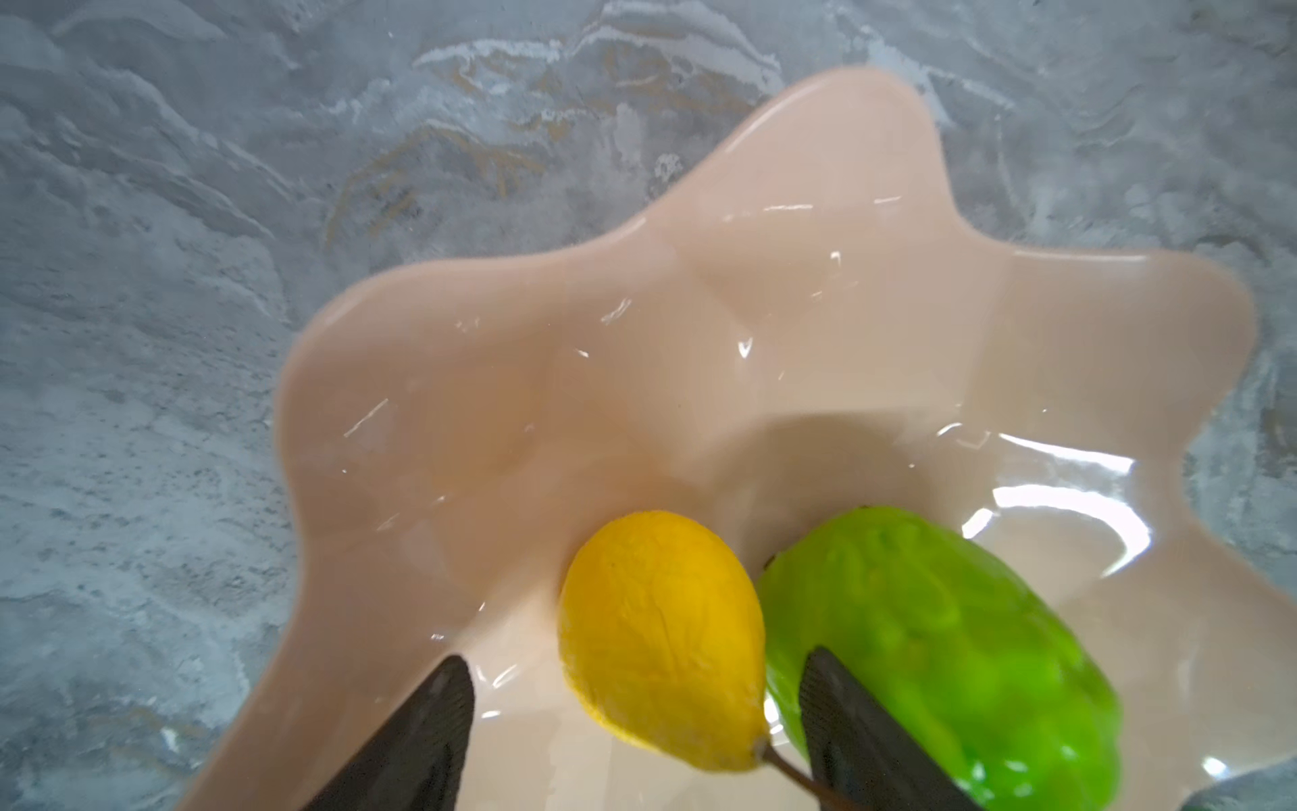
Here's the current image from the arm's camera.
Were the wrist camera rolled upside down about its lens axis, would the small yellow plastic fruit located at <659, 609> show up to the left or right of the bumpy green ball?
Right.
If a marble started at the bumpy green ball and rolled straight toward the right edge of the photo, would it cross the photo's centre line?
No.
